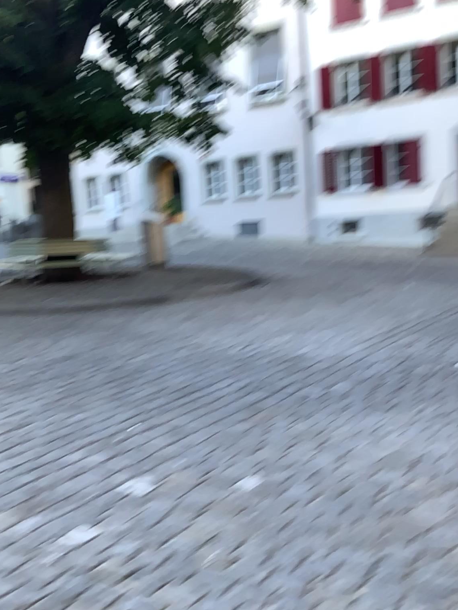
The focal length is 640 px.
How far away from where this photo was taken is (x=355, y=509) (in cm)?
274

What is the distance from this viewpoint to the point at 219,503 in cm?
282

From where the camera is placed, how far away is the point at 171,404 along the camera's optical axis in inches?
169

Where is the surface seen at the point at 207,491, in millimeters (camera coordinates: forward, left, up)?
(2942, 96, -853)

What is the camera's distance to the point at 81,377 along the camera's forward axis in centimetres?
494

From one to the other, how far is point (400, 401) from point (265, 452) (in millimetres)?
1237

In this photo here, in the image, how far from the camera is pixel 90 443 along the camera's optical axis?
3.61 m

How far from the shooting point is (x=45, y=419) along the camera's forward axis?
4.04 metres

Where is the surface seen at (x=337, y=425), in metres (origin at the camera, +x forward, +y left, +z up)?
(3.81, -0.64, -0.72)

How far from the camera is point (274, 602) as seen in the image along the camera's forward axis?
2102 millimetres

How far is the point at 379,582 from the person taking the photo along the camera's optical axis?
7.27 feet

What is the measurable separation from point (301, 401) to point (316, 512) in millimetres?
1601

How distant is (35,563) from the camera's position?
238 centimetres

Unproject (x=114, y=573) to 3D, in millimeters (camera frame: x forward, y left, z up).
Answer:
(2299, 407, -954)
